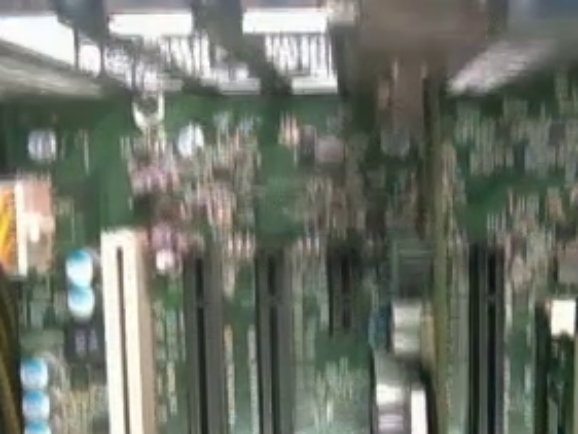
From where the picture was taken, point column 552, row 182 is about 228 millimetres away.
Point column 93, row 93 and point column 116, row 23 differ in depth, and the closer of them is point column 116, row 23.
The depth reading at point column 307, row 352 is 236 millimetres.
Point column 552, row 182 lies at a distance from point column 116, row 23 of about 143 millimetres.
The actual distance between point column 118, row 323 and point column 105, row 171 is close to 44 millimetres.
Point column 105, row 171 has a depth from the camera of 238 millimetres.
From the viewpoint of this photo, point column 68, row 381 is 241 millimetres away.
